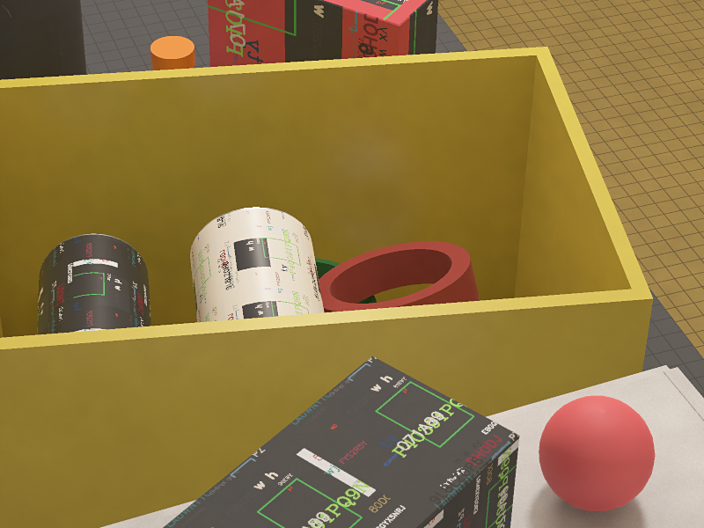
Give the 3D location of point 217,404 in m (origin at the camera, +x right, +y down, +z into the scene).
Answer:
(-0.073, 0.076, 1.004)

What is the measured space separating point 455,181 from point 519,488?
52.4 cm

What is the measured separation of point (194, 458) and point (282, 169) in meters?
0.263

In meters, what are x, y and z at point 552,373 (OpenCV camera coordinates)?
(0.111, 0.061, 1.024)

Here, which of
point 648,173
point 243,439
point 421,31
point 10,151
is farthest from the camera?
point 648,173

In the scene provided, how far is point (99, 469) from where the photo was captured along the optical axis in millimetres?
1022

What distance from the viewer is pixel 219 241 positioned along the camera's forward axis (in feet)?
3.532

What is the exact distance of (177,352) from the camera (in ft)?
3.204

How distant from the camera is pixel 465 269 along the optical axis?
3.594 feet

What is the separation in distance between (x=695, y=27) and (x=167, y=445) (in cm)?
198.9

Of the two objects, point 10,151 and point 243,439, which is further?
point 10,151

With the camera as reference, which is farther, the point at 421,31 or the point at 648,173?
the point at 648,173

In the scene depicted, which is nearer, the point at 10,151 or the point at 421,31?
the point at 10,151

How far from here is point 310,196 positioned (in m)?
1.238

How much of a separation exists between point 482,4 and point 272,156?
5.671 feet

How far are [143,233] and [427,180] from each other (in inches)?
7.63

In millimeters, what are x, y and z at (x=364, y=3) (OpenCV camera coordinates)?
(9, -177, 1250)

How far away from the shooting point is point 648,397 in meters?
0.788

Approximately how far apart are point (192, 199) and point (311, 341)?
26.9 cm

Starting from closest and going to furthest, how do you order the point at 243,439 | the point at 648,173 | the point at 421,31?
the point at 243,439, the point at 421,31, the point at 648,173

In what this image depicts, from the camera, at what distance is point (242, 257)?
3.482 feet

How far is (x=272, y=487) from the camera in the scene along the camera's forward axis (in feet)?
2.076

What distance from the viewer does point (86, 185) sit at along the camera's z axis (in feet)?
3.961
